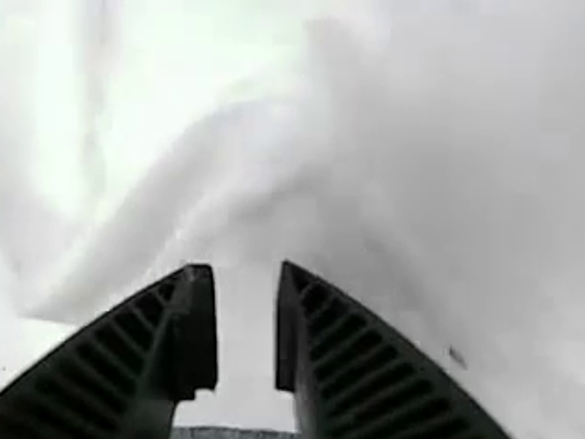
Input: Next: the surface at (x=180, y=371) or the surface at (x=439, y=241), which is closer to the camera? Return JSON.
Output: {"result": "surface at (x=180, y=371)"}
Input: Which has more distance from the camera: the surface at (x=574, y=34) or the surface at (x=126, y=352)? Return JSON.
Output: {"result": "surface at (x=574, y=34)"}
Input: What distance separates the surface at (x=219, y=47) from the camera, in cm? Roughly is fine. Return JSON.
Output: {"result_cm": 13}
Input: Any idea how far the surface at (x=219, y=47) is from the surface at (x=447, y=221), in cm? Roughly is fine. Return JSON.
Output: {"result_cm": 5}
Input: Please give distance of the surface at (x=439, y=241) from the surface at (x=180, y=371). [cm] Roughly is fine. Return JSON.
Output: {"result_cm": 5}
Input: I'd like to know the distance between the surface at (x=132, y=165) and the surface at (x=574, y=34). [cm] Roughly is fine. Return JSON.
Output: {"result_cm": 8}
Input: How far does the surface at (x=132, y=165) lie from the point of view of this shot, in cm? Roughly is fine. Return JSON.
Output: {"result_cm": 14}
Input: How far is the surface at (x=447, y=221) from where the picture was taken, in cm? Roughly is fine. Return JSON.
Output: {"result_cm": 15}
